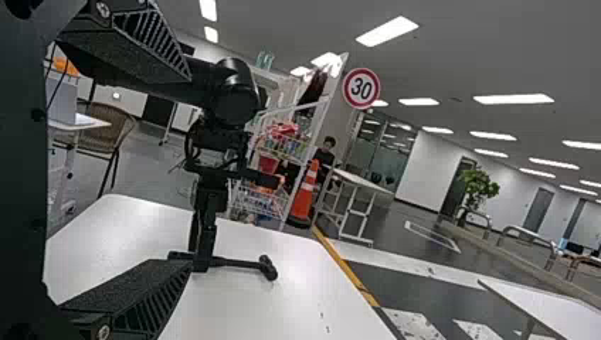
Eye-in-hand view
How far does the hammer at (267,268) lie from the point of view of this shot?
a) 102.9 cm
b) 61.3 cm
b)
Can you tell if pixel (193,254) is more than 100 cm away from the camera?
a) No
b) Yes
a)
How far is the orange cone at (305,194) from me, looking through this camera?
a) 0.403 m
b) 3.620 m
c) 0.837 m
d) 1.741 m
b)
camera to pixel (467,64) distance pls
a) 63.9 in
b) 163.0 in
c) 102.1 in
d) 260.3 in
b)
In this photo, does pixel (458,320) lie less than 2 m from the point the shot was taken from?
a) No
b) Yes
a)
